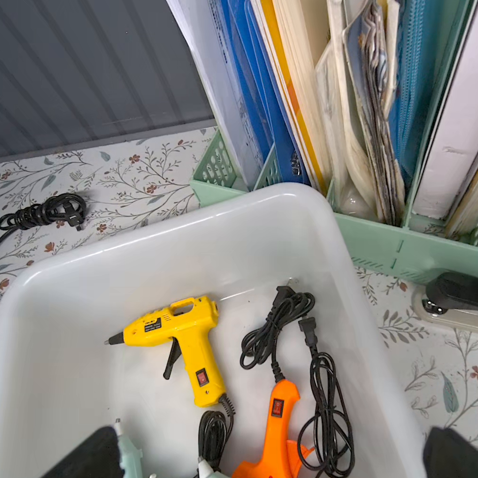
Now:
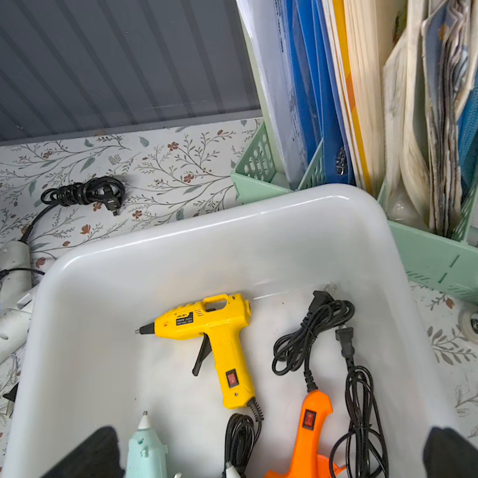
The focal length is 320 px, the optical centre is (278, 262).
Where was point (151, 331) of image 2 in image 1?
[120, 340]
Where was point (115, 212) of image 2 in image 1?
[79, 227]
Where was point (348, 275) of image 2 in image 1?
[307, 268]
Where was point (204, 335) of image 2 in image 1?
[173, 339]
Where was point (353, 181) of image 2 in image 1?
[307, 180]
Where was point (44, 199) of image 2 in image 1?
[1, 225]
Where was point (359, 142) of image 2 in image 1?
[307, 143]
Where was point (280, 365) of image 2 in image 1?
[247, 360]
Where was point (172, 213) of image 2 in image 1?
[136, 223]
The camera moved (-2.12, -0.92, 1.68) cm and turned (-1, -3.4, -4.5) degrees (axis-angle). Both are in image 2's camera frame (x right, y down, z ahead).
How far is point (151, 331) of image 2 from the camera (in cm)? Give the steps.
Match in image 1: (120, 340)
Lens distortion: small, but non-square pixels can throw off triangulation
Depth ≈ 36.7 cm
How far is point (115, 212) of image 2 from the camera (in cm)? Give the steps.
Match in image 1: (79, 227)
Lens distortion: small
Without the rotation = (79, 227) rotated by (1, 3.4, 4.5) degrees = (107, 208)
Shift in x = 107 - 115 = -8 px, too small to triangulate
Depth ≈ 49.0 cm
